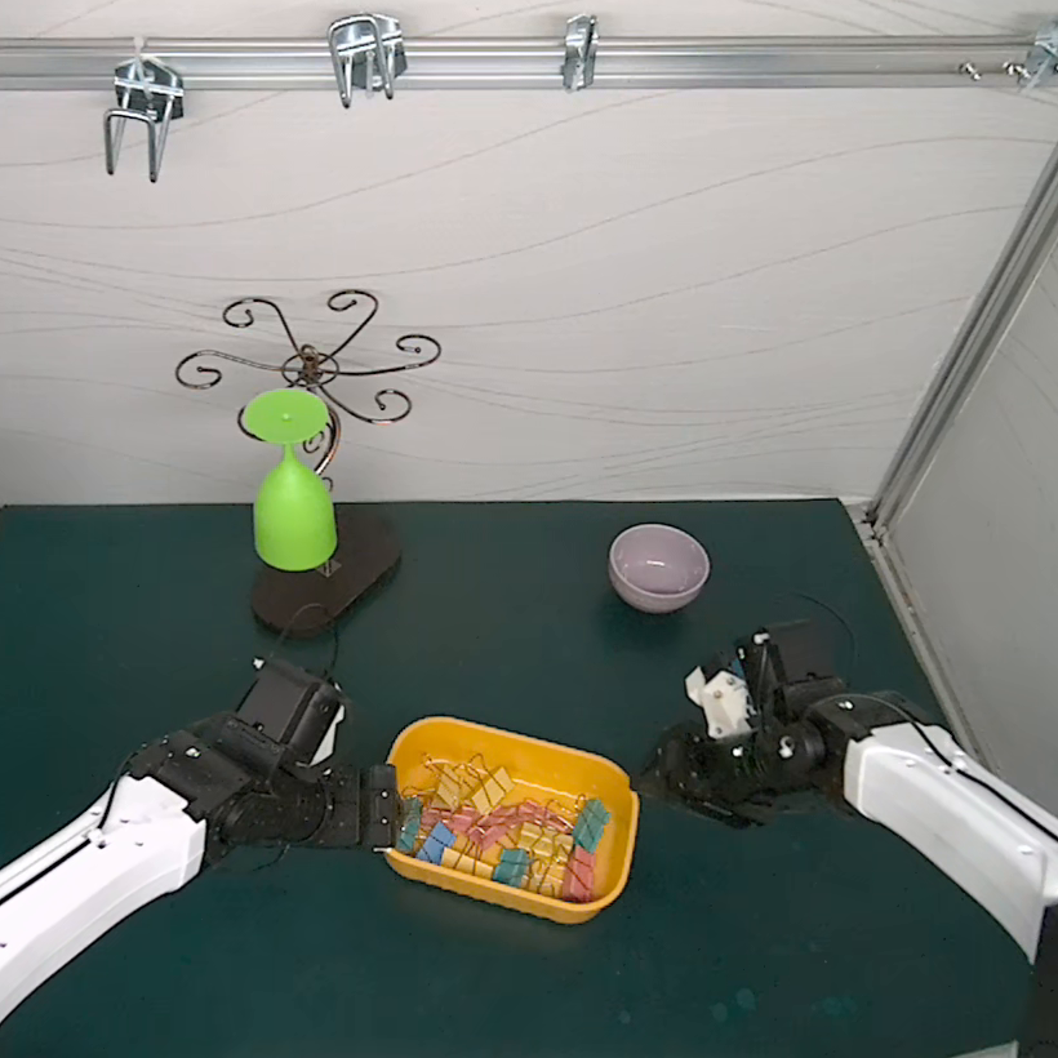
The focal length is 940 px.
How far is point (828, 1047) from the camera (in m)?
0.84
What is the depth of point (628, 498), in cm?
125.1
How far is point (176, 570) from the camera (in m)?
1.17
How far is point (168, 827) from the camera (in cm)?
55.1
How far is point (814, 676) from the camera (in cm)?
71.5
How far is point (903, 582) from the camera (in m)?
1.24
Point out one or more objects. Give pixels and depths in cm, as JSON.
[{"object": "yellow plastic storage box", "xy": [541, 828], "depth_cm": 90.6}, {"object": "metal loop hook", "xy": [369, 50], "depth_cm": 78.4}, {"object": "lilac ceramic bowl", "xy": [654, 565], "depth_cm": 114.5}, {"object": "small metal hook", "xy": [578, 69], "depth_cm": 80.0}, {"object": "metal double hook", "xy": [149, 92], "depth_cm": 80.2}, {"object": "dark metal cup stand", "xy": [369, 552], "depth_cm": 118.3}]
